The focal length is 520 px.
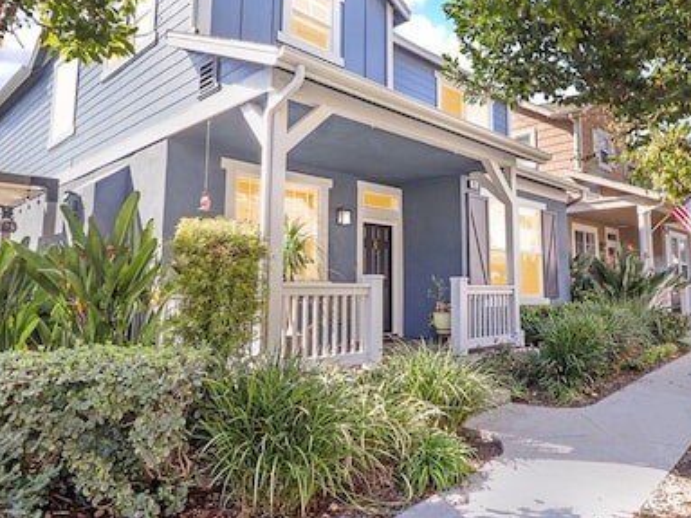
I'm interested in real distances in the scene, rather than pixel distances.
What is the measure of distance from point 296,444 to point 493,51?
3.36 metres

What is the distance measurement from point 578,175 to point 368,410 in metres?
10.8

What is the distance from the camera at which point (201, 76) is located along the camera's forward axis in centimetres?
623

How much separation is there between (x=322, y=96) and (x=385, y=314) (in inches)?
191

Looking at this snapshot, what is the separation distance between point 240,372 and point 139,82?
5.29m

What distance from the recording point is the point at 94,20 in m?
4.19

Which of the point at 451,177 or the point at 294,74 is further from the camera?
the point at 451,177

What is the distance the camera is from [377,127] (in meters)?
5.96

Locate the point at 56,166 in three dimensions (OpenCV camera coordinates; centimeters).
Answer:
(-482, -159, 967)

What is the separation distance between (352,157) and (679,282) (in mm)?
7936

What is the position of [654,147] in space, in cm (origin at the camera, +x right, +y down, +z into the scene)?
(344, -124, 535)

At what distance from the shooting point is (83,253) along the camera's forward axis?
14.1 feet

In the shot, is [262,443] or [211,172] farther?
[211,172]

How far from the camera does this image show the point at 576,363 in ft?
20.6

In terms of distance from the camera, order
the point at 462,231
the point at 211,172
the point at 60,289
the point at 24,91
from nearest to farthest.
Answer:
1. the point at 60,289
2. the point at 211,172
3. the point at 462,231
4. the point at 24,91

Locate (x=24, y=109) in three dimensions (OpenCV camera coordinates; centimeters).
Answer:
(-641, -307, 1158)

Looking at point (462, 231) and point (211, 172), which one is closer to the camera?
point (211, 172)

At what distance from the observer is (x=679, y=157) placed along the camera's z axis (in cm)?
508

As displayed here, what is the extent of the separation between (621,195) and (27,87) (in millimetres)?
13132

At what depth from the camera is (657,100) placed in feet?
11.0

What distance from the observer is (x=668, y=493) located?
10.9 feet

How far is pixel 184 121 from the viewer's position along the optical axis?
20.4ft

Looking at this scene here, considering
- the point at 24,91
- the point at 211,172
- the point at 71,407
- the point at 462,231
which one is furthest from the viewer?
the point at 24,91
